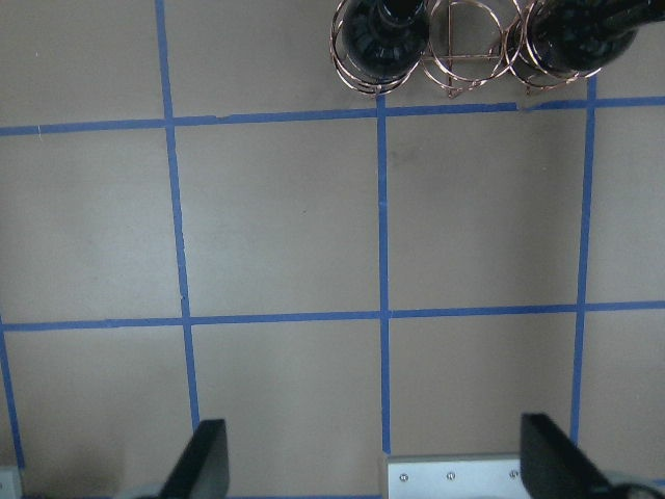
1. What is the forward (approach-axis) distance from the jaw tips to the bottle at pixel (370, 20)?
Roughly 22.3 cm
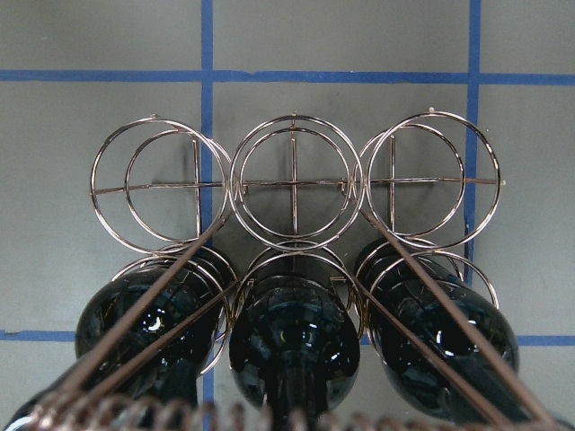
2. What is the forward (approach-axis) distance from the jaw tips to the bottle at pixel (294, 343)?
Roughly 4.0 cm
